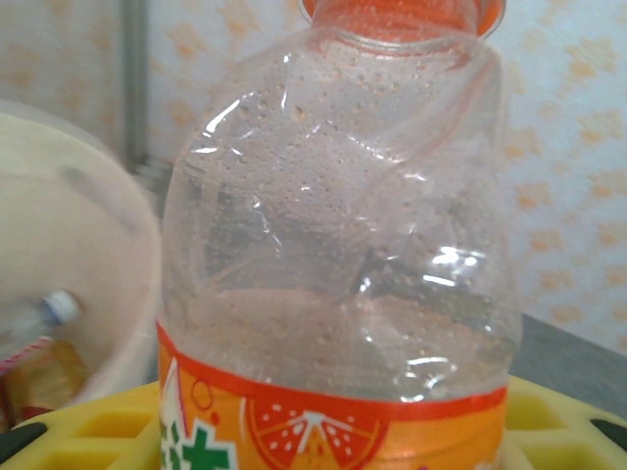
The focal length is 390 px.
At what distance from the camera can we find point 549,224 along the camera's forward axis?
606 millimetres

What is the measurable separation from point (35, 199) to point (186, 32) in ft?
1.229

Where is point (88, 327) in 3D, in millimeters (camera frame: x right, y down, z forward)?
(-227, 94, 394)

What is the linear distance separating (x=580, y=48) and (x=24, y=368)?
26.77 inches

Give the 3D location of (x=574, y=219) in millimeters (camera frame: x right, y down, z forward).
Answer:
(409, -25, 588)

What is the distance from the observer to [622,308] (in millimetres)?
674

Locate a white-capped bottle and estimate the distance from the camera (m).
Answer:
[39,323], 0.364 m

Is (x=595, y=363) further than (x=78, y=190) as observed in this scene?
Yes

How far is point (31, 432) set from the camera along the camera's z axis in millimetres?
61

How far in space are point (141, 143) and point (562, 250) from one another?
2.474ft

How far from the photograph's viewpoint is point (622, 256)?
0.607 metres

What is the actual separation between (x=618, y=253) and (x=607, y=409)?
0.879ft

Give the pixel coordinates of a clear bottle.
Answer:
[338, 245]

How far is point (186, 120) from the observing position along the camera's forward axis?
661mm

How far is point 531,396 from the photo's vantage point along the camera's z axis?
0.067 metres

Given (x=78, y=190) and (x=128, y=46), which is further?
(x=128, y=46)

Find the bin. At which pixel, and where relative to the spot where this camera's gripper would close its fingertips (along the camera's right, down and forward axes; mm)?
[88, 245], offset (-185, -27, 226)

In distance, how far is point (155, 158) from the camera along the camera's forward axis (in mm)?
724

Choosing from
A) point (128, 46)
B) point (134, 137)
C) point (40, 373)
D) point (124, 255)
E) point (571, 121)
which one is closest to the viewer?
point (124, 255)

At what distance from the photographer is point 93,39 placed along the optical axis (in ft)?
1.682
